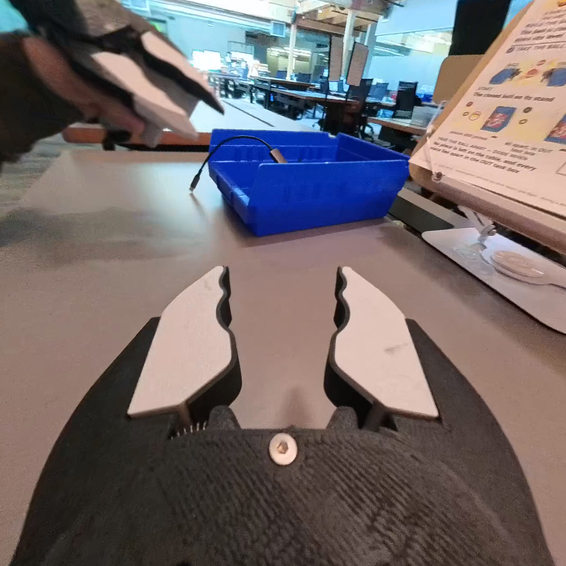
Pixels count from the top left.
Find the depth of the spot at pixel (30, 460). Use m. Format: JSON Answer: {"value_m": 0.136}
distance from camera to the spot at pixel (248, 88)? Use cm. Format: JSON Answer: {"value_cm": 472.3}
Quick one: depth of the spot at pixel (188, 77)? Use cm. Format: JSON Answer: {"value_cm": 23.9}
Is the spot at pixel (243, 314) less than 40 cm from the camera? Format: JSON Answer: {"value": true}
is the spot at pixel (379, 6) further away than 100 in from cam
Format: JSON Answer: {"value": true}
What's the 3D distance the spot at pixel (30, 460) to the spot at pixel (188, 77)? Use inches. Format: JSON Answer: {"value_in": 12.9}
